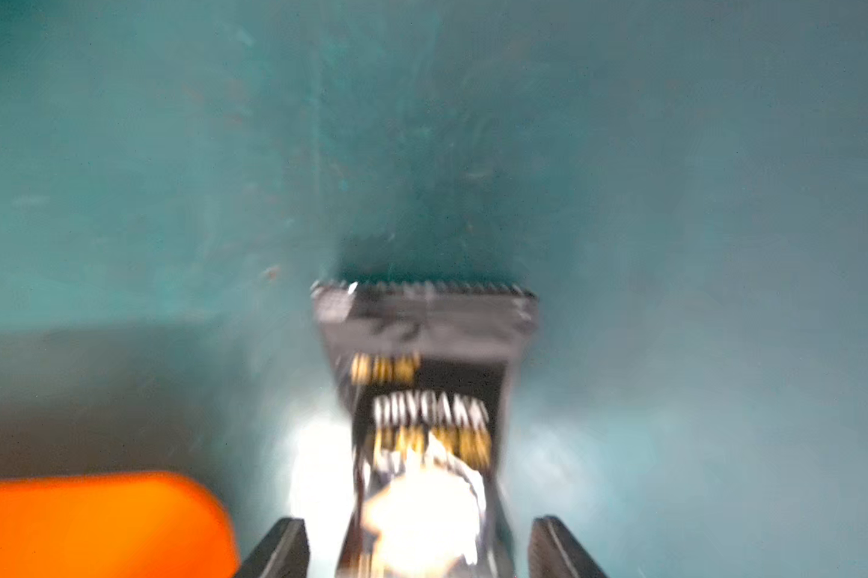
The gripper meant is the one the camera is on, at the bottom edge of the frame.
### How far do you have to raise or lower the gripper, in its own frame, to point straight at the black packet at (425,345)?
up: 4.0 centimetres

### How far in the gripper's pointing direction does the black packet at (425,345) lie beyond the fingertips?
2.2 centimetres

